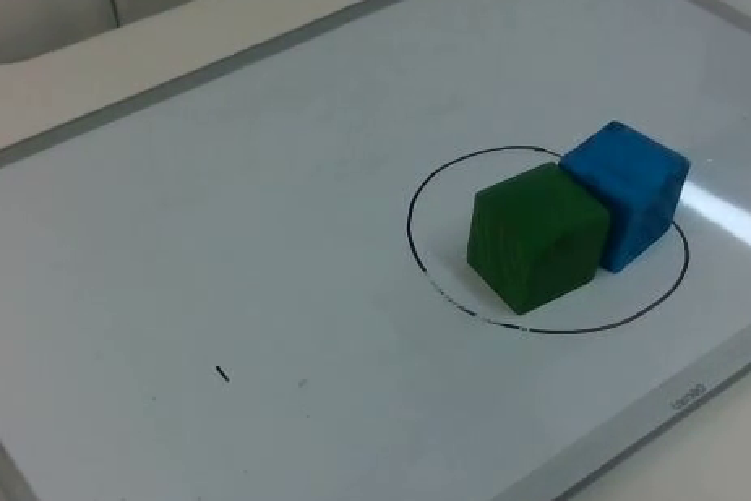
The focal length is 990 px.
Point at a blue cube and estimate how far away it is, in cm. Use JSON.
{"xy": [620, 164], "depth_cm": 51.5}
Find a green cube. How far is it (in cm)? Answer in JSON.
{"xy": [540, 227], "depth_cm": 48.8}
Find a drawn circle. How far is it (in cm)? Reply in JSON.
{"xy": [620, 297], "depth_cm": 52.7}
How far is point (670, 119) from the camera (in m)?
0.625
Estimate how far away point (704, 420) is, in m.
0.478
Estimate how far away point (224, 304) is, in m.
0.530
